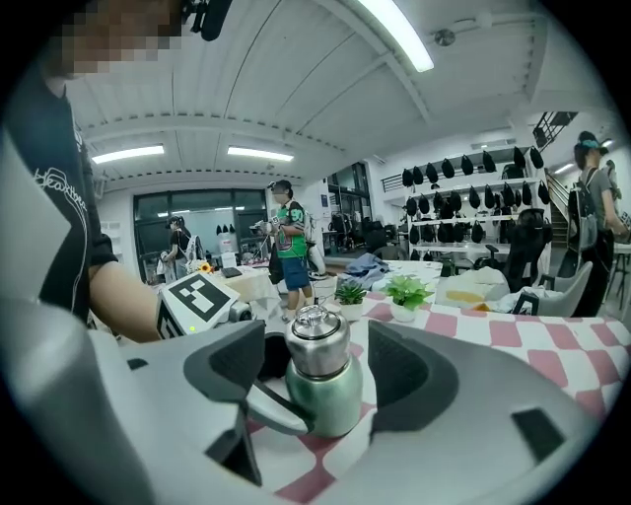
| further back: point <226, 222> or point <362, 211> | point <362, 211> |
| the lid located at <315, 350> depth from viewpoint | 0.09m |
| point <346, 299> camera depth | 0.32m |
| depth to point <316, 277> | 3.28m |
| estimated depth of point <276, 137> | 2.04m |
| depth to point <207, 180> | 2.96m |
